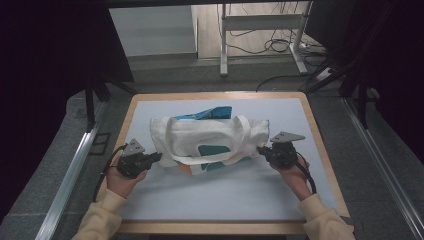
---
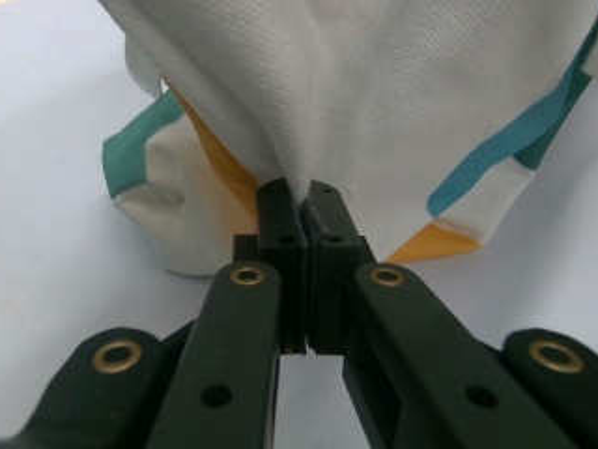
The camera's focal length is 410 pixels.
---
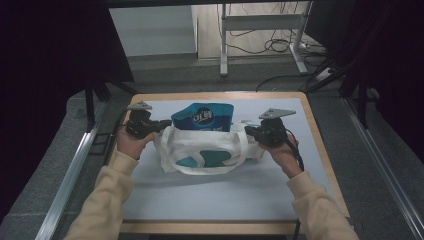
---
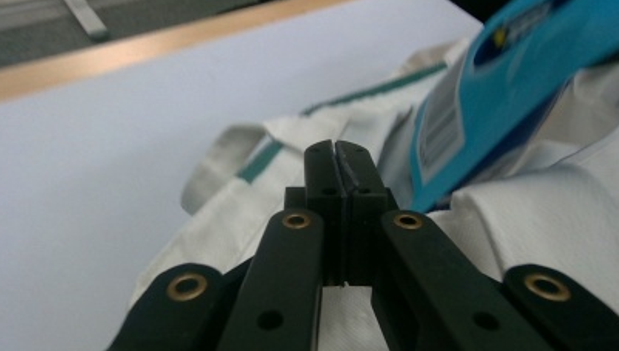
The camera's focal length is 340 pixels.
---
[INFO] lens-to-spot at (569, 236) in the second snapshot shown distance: 22.1 centimetres.
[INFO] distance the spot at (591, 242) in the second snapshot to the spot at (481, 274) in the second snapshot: 6.7 centimetres.
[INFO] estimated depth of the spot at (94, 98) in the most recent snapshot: 29.3 centimetres.
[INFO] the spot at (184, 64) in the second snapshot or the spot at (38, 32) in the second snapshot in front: The spot at (184, 64) in the second snapshot.
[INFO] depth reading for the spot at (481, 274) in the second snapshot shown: 20.3 centimetres.
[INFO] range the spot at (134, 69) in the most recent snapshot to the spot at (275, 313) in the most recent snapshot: 33.5 centimetres.
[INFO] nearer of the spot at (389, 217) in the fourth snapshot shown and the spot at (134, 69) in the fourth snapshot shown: The spot at (389, 217) in the fourth snapshot shown.
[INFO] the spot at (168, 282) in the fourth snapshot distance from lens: 6.1 centimetres.
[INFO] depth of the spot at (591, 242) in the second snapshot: 22.1 centimetres.
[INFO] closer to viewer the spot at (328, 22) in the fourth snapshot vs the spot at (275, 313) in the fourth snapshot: The spot at (275, 313) in the fourth snapshot.
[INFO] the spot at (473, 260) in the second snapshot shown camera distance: 20.6 centimetres.
